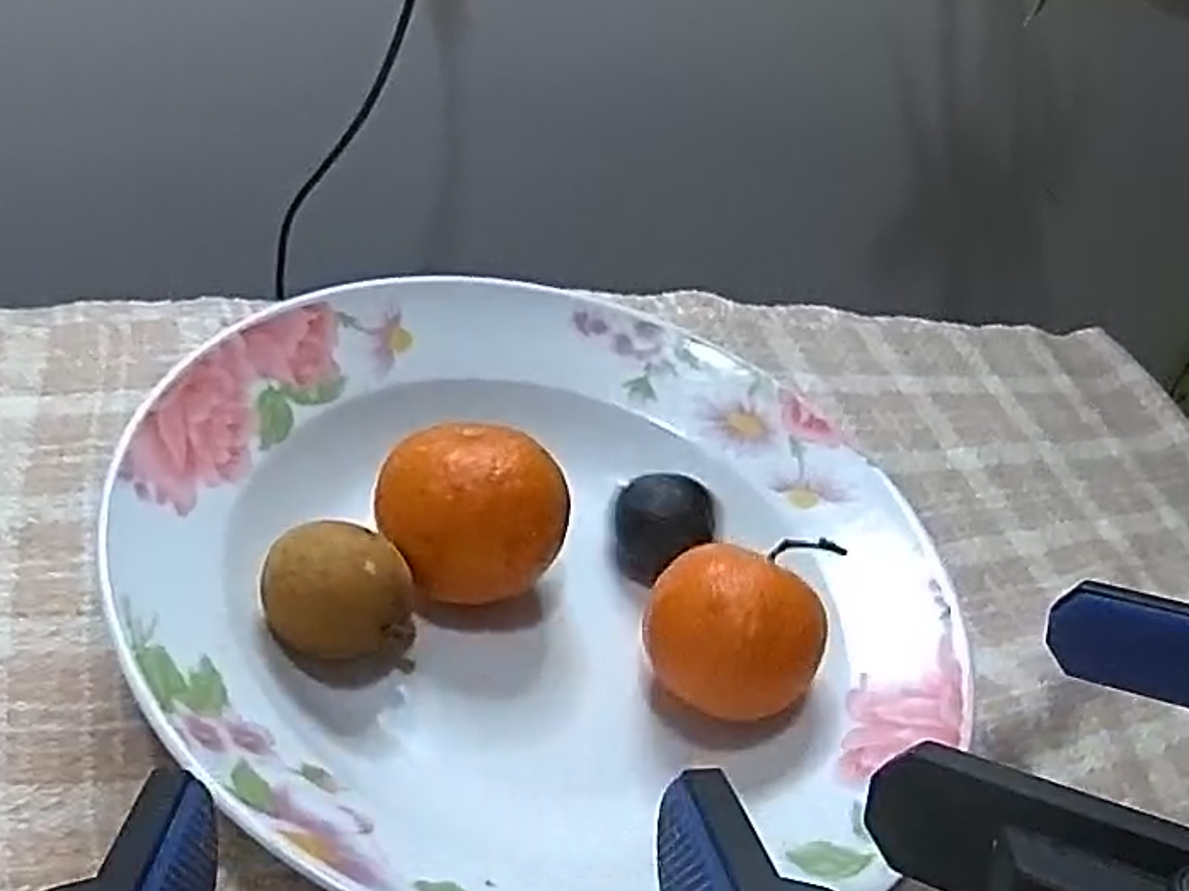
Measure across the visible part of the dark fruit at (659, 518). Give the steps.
Physical size ≈ 2.5 cm
Edge pixels: (614, 551), (704, 486)
Apparent size = sqrt((704 - 614)^2 + (551 - 486)^2) = 111 px
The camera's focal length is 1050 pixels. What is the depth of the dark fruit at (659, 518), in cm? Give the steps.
Depth = focal length * physical size / apparent size = 1050 * 2.5 / 111 = 23.6 cm
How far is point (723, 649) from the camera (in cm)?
18.8
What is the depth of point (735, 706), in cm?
19.3
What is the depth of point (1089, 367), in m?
0.389
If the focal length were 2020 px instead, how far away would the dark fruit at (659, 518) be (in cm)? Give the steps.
Depth = focal length * physical size / apparent size = 2020 * 2.5 / 111 = 45.5 cm
